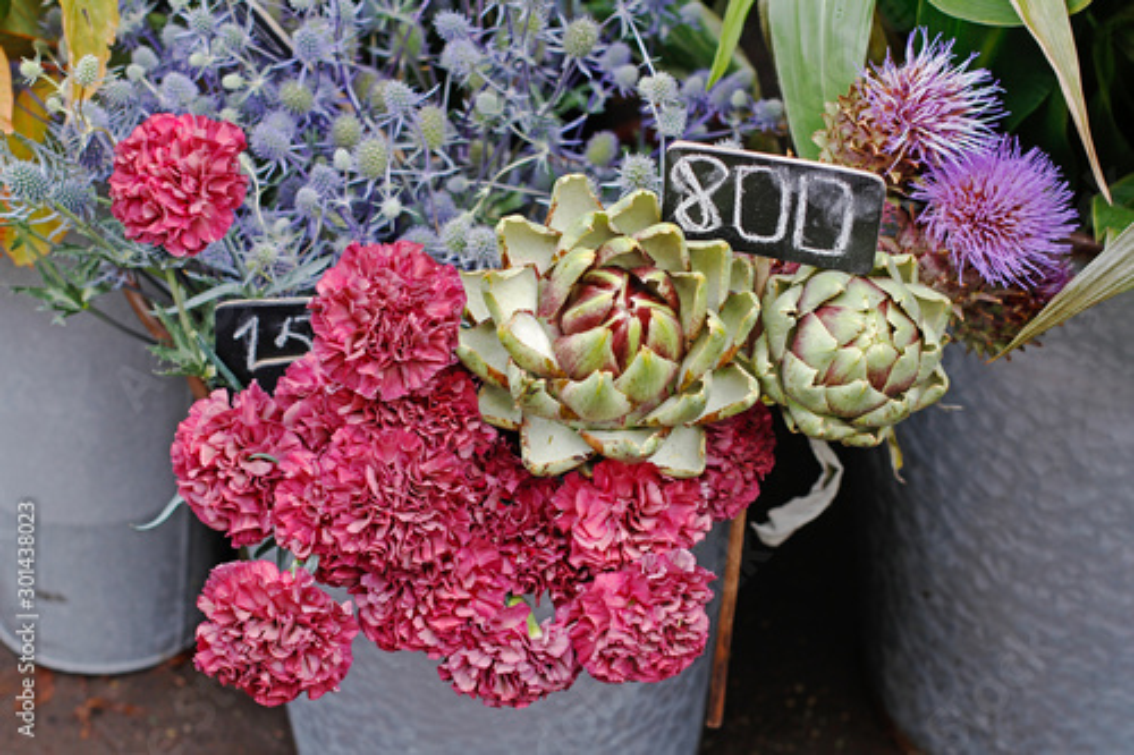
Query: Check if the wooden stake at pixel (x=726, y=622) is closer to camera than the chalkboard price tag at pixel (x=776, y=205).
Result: No.
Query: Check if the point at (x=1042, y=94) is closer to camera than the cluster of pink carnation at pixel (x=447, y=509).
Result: No.
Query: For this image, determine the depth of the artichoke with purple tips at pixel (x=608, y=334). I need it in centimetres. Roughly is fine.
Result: It's roughly 59cm from the lens.
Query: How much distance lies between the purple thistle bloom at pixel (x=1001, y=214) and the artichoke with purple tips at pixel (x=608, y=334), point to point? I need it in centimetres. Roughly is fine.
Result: That's roughly 18cm.
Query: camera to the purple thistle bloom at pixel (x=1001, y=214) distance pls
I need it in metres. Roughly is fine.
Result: Roughly 0.66m.
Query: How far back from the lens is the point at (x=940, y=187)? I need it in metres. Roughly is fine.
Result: The depth is 0.66m.
